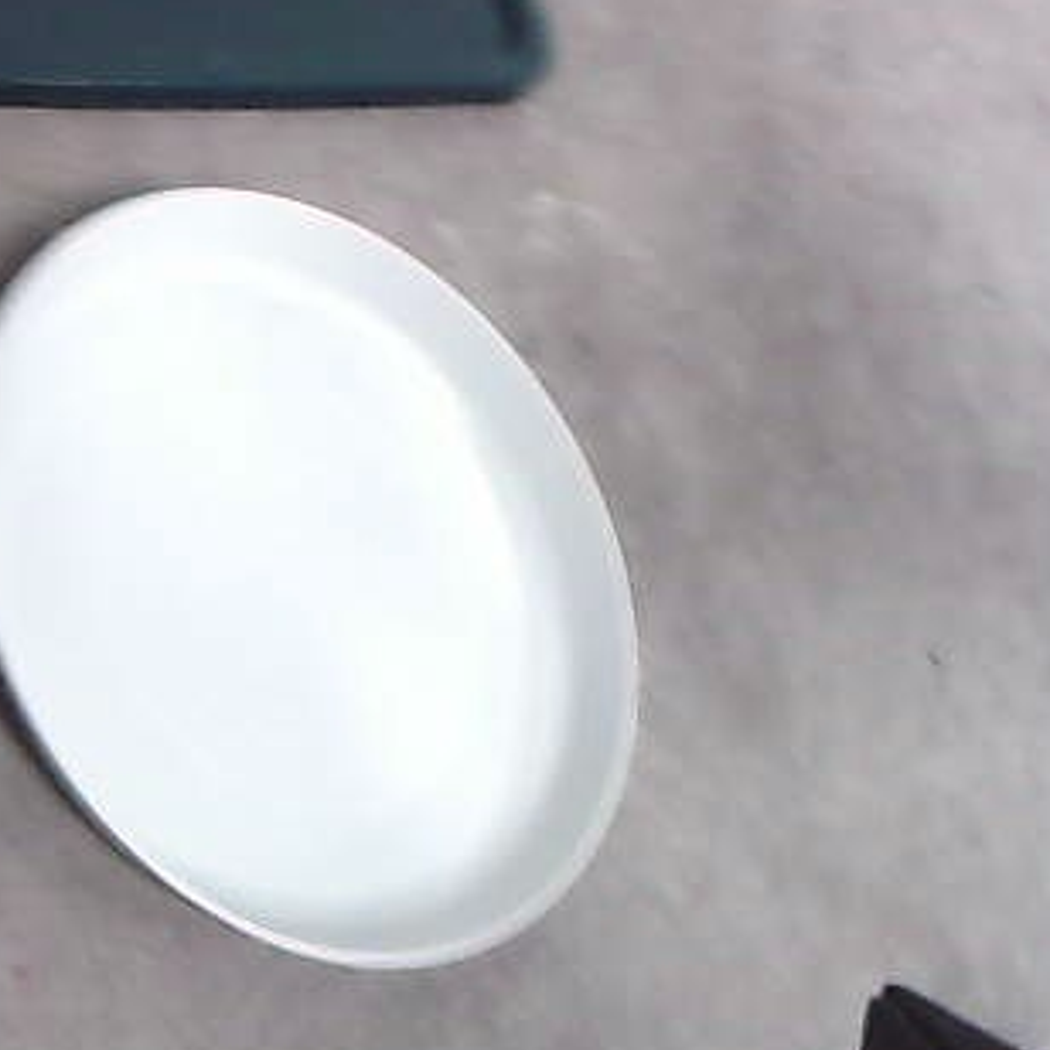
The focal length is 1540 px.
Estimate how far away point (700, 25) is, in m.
0.556
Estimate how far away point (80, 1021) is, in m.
0.308
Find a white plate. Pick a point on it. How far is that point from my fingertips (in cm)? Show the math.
Where the fingertips would meet: at (310, 1039), depth ≈ 12.3 cm
White plate: at (288, 564), depth ≈ 37.0 cm
Ahead = object depth − fingertip depth = 37.0 − 12.3 = 24.7 cm
Right of the fingertips ≈ -0.3 cm
Down from the fingertips ≈ -5.4 cm
Distance = √(ahead² + right² + down²) = √(24.7² + (-0.3)² + (-5.4)²) = 25.3 cm
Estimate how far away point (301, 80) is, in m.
0.419
